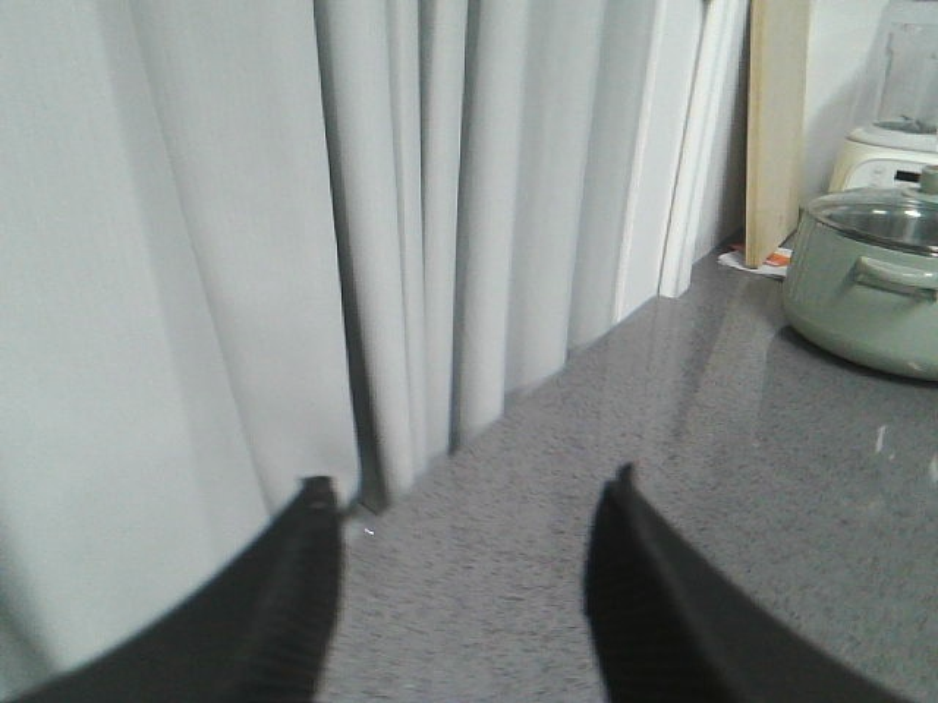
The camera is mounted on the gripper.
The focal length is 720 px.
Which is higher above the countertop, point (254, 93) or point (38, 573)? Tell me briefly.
Point (254, 93) is higher.
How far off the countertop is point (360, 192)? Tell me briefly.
Its height is 218 mm.
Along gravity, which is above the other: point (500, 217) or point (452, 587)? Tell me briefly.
Point (500, 217) is higher.
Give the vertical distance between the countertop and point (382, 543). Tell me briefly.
Its height is 0 mm.
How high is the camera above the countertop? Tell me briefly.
It's 329 mm up.
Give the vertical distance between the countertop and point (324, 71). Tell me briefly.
Its height is 287 mm.
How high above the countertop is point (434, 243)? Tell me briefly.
It's 165 mm up.
